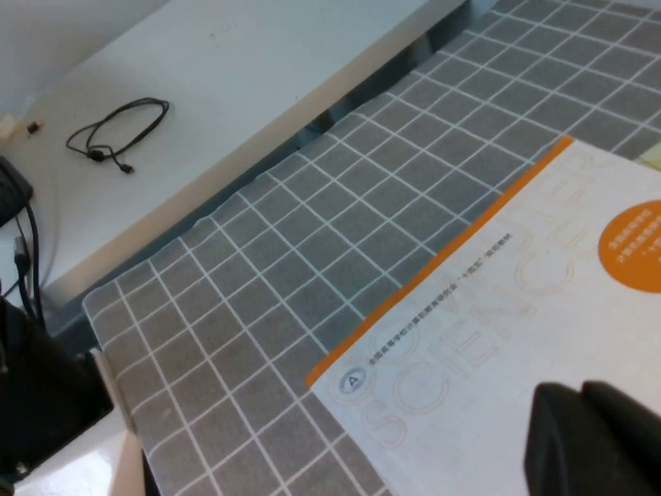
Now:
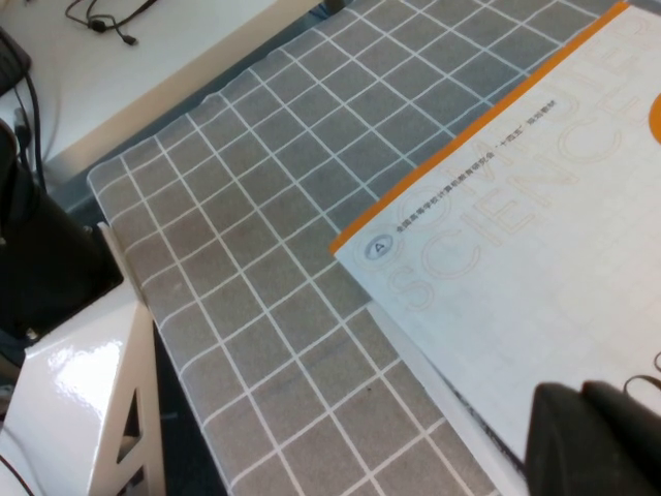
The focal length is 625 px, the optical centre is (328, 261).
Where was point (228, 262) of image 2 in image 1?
[217, 385]
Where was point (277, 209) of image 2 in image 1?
[264, 328]
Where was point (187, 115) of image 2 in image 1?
[179, 238]
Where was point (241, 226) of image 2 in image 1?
[230, 348]
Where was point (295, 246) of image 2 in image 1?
[283, 366]
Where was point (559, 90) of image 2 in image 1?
[513, 223]
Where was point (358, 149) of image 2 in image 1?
[342, 266]
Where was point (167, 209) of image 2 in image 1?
[159, 332]
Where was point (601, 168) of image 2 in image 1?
[556, 300]
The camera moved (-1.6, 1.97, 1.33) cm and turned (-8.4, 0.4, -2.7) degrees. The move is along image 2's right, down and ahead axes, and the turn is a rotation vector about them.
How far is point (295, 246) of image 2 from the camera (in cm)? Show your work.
Match in image 1: (283, 366)
Lens distortion: small
With the camera's turn undone = (283, 366) rotated by (8.4, -0.4, 2.7) degrees = (277, 271)
Shift in y = 271 - 246 = 25 px
Pixels from centre = 271 - 261 = 10 px
Depth = (focal length * move down - pixels from centre * move ahead) / shift = (625 * 1.97 - 10 * 1.33) / 25 = (1231.25 - 13.3) / 25 = 1217.95 / 25 = 48.7 cm
